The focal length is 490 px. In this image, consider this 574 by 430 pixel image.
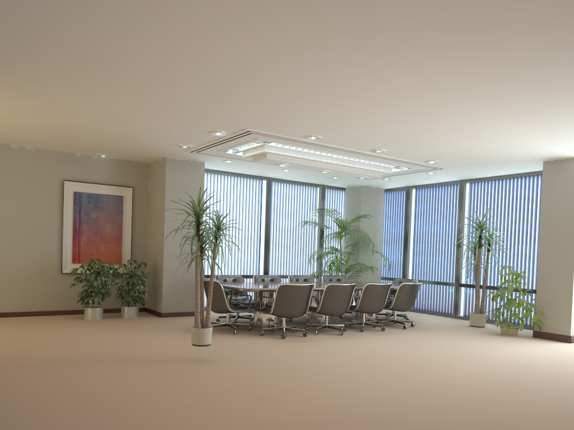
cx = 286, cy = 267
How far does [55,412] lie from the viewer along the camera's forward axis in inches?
153

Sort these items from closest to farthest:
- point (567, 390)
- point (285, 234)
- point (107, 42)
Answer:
point (107, 42)
point (567, 390)
point (285, 234)

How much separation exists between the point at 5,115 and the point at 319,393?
5629mm

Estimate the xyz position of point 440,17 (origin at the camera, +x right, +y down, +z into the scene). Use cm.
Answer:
(110, -179, 354)

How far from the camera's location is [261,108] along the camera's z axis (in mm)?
5958

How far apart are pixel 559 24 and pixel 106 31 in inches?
136

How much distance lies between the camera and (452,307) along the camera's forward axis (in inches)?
438

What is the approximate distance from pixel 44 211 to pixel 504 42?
8.03m

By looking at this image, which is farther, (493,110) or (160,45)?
(493,110)

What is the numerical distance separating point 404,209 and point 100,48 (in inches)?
361

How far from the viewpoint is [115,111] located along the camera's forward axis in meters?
6.28

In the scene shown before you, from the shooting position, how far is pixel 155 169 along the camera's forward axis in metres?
9.79

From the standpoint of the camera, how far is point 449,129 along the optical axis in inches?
259

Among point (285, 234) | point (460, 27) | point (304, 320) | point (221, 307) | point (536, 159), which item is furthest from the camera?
point (285, 234)

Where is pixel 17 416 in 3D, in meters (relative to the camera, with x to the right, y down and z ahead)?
(-2.05, 1.13, 3.76)

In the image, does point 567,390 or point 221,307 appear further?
point 221,307

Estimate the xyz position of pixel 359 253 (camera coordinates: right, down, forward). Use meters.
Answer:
(1.78, -0.35, 12.23)

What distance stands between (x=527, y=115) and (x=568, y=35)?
221 centimetres

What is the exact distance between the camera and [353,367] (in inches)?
229

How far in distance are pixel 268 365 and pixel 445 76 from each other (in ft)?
11.7

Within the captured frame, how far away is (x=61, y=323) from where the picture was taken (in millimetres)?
8229

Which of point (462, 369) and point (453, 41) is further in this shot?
point (462, 369)

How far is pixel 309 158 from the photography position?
8.49m
